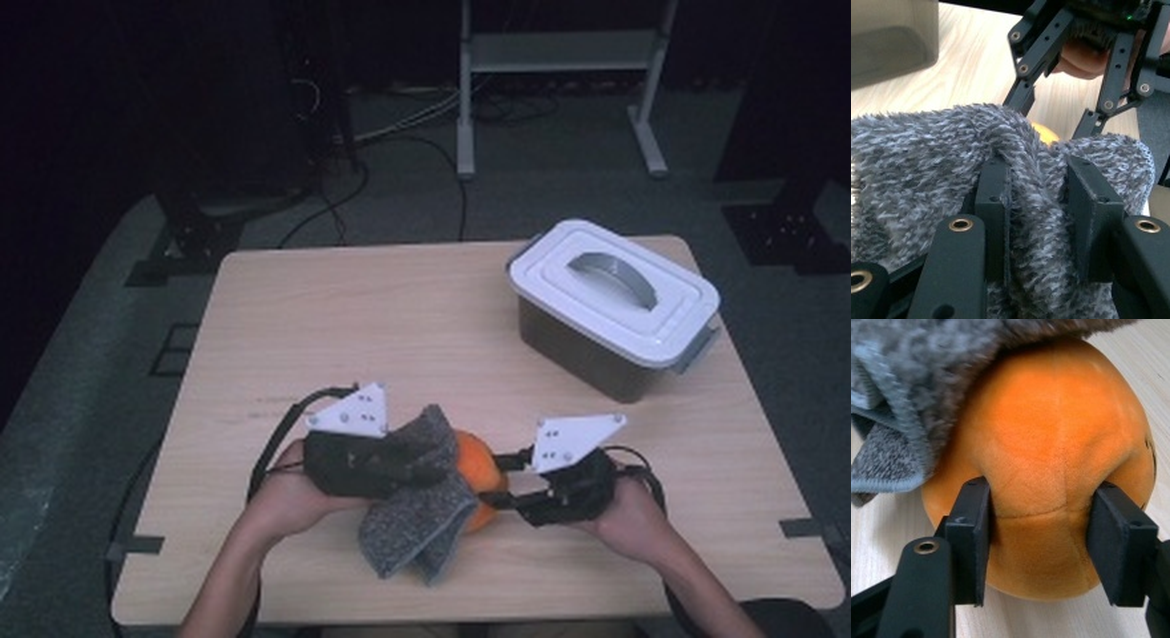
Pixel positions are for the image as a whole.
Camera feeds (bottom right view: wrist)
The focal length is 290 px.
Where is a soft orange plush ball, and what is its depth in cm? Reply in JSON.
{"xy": [1047, 424], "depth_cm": 8.3}
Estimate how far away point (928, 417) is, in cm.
10.2
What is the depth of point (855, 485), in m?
0.14
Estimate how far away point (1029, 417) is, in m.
0.08
